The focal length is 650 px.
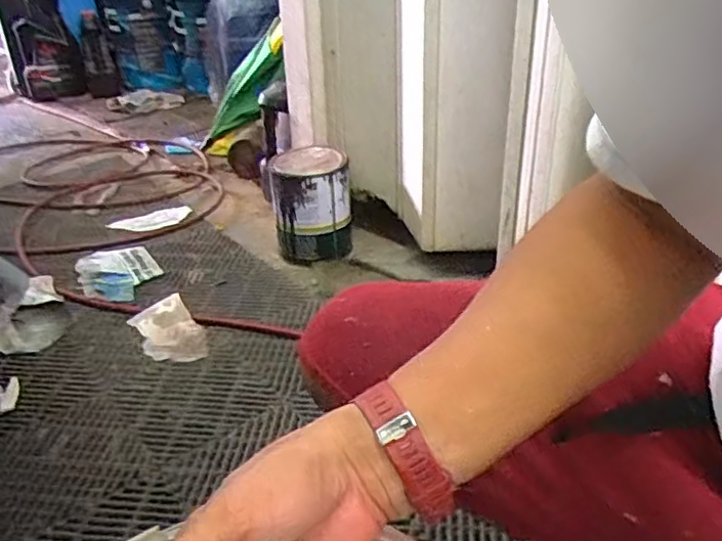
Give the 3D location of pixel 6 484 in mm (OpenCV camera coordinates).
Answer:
(-469, 283, 858)

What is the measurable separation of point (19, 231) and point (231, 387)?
77.8 cm

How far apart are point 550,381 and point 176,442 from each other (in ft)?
2.27

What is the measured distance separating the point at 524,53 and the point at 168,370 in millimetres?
722

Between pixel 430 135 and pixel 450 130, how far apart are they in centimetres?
3.6

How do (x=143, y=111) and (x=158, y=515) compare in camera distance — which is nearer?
(x=158, y=515)

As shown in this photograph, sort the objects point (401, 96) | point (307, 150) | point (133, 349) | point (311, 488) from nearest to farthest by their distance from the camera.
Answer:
1. point (311, 488)
2. point (133, 349)
3. point (401, 96)
4. point (307, 150)

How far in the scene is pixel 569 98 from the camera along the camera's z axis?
92.1 centimetres

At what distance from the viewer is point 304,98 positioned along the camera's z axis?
53.30 inches

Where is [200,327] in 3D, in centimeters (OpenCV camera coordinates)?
(-28.1, 10.0, 113.4)

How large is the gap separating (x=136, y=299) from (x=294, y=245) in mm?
326

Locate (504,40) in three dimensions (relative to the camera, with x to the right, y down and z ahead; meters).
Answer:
(0.232, -0.374, 1.057)

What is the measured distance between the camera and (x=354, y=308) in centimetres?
52.1

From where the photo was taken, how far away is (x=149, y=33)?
2419mm

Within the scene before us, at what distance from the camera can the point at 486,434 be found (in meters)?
0.35

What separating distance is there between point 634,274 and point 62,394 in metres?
0.92

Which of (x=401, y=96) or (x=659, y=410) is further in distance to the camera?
(x=401, y=96)

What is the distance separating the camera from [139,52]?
241.9 cm

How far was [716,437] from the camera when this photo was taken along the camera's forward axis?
1.305 ft

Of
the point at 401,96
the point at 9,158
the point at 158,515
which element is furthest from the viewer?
the point at 9,158

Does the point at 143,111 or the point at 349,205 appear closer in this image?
the point at 349,205

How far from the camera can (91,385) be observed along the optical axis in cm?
102.6

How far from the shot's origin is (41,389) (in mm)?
1022
